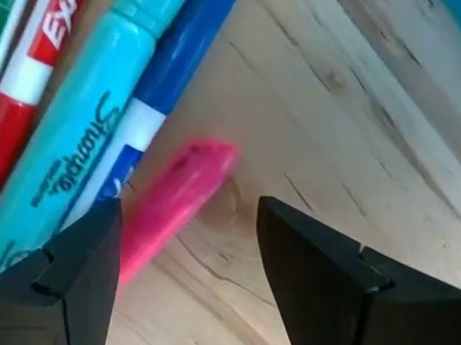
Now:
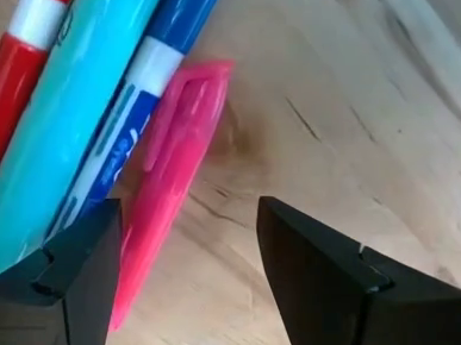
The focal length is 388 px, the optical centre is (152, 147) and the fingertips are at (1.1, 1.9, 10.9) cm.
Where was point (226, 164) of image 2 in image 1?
[228, 230]
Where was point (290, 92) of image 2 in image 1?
[287, 168]
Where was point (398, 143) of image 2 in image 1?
[386, 217]
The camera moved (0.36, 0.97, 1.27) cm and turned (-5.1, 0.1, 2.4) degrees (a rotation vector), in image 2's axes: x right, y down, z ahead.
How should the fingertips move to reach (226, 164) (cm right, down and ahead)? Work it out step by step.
Same point in image 1: (228, 230)
Lens distortion: small
Without the rotation = (228, 230) rotated by (5.1, -0.1, -2.4) degrees = (229, 191)
Disparity in y = 191 - 164 = 27 px
Pixels from centre = 191 - 147 = 44 px
Depth = (focal length * move down - pixels from centre * move ahead) / disparity = (388 * 0.97 - 44 * 1.27) / 27 = (376.36 - 55.88) / 27 = 320.48 / 27 = 11.9 cm
Right of the camera = (x - centre x) * depth / focal length = (226 - 152) * 11.9 / 388 = 2.3 cm
Down from the camera = (y - centre y) * depth / focal length = (164 - 147) * 11.9 / 388 = 0.5 cm
Offset = (right, down, depth) - fingertips = (2.3, 0.5, 11.9) - (1.1, 1.9, 10.9) = (1.2, -1.4, 1.0) cm
Between the fingers? maybe
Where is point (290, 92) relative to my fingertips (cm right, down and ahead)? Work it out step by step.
Same point in image 1: (287, 168)
Lens distortion: small
Without the rotation = (287, 168) rotated by (5.1, -0.1, -2.4) degrees = (286, 128)
Disparity in y = 128 - 92 = 36 px
Pixels from centre = 128 - 147 = -19 px
Depth = (focal length * move down - pixels from centre * move ahead) / disparity = (388 * 0.97 - (-19) * 1.27) / 36 = (376.36 - (-24.13)) / 36 = 400.49 / 36 = 11.1 cm
Right of the camera = (x - centre x) * depth / focal length = (290 - 152) * 11.1 / 388 = 3.9 cm
Down from the camera = (y - centre y) * depth / focal length = (92 - 147) * 11.1 / 388 = -1.6 cm
Offset = (right, down, depth) - fingertips = (3.9, -1.6, 11.1) - (1.1, 1.9, 10.9) = (2.8, -3.5, 0.2) cm
Between the fingers? no
